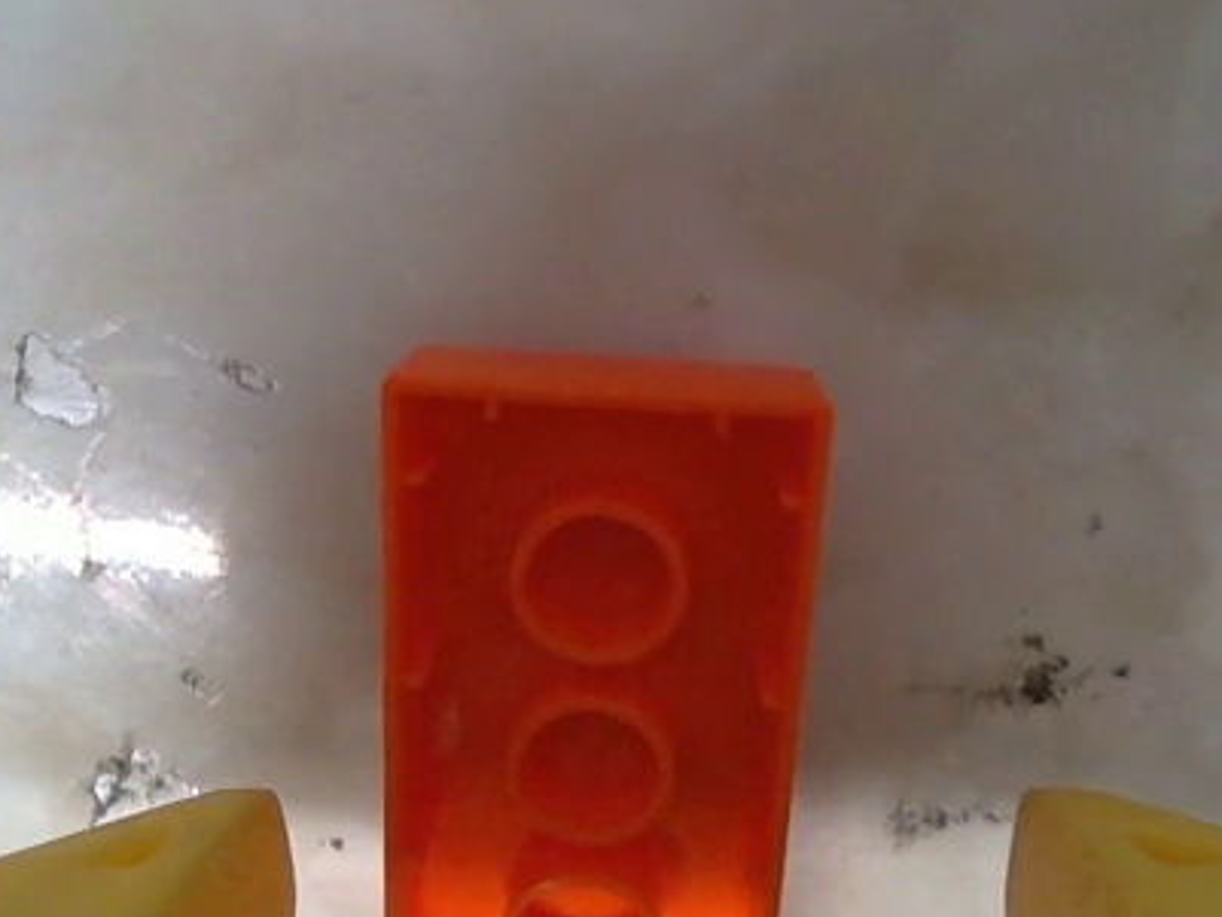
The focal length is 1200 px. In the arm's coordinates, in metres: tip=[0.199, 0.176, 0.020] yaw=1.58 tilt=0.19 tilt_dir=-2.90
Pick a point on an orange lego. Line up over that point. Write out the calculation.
Orange lego: at (604, 659)
Going straight down, the gripper lands at: (652, 839)
Gap right in the picture ≈ -0.004 m
Gap up in the picture ≈ 0.016 m
Picture right, in the arm's axes = (cos(yaw), sin(yaw)) = (cos(1.58), sin(1.58)) = (-0.009, 1.000)
Picture up, in the arm's axes = (-sin(yaw), cos(yaw)) = (-1.000, -0.009)
Move = gap right * picture right + gap up * picture up = -0.004 * (-0.009, 1.000) + 0.016 * (-1.000, -0.009) = (-0.016, -0.004) m
Target = tip + move = (0.199, 0.176) + (-0.016, -0.004) = (0.183, 0.172) m
Length of the move = sqrt((-0.016)^2 + (-0.004)^2) = 0.016 m
Lined up before moving (within 0.02 m)? 0.016 < 0.02, so yes
